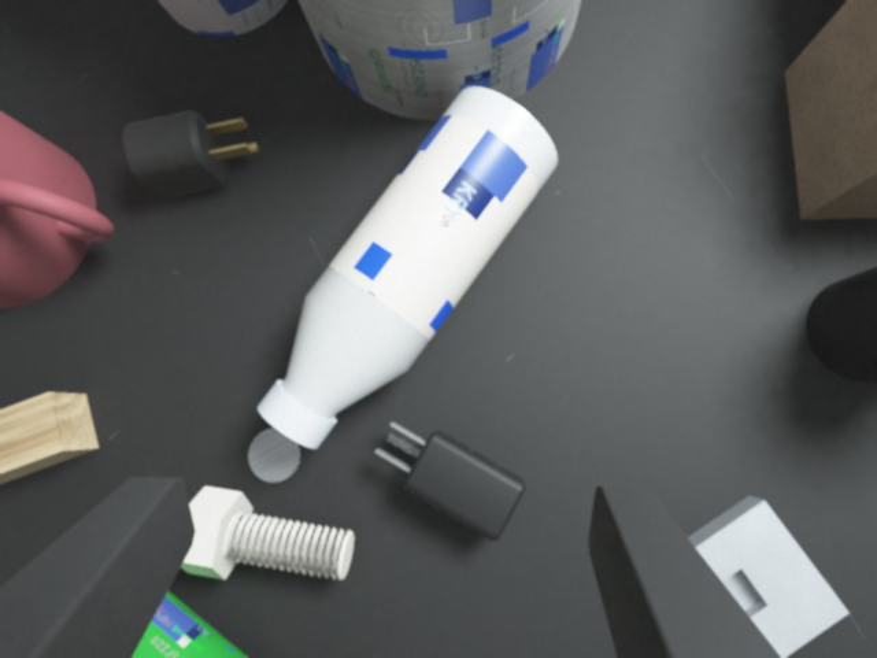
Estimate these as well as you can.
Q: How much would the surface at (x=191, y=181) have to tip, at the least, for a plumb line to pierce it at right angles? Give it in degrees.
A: about 90 deg
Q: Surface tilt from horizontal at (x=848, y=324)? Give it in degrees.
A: about 90 deg
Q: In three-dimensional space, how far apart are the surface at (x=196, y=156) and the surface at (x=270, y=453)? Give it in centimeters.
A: about 13.6 cm
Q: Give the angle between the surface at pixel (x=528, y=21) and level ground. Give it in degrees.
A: about 89 deg
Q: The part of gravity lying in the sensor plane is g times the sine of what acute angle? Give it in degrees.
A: about 10 deg
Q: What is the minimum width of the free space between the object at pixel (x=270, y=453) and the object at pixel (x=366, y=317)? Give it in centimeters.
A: about 1.2 cm
